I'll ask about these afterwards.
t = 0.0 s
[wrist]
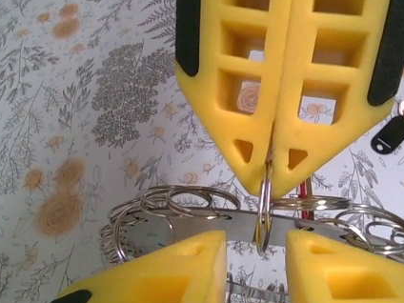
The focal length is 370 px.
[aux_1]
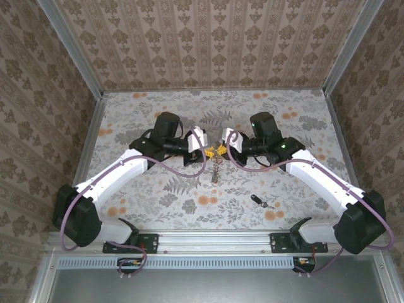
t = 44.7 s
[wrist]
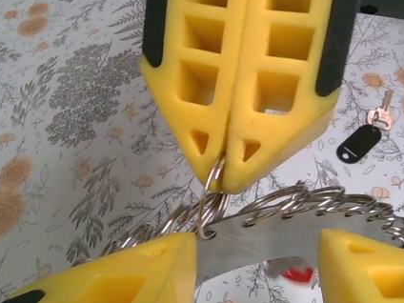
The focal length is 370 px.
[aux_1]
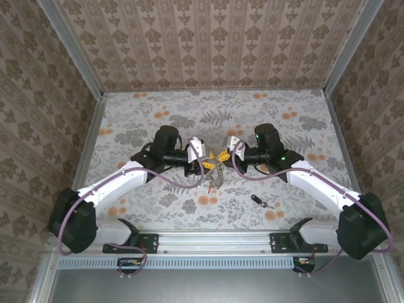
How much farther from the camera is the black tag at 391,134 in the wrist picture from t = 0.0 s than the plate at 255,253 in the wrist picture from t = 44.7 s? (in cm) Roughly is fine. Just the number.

23

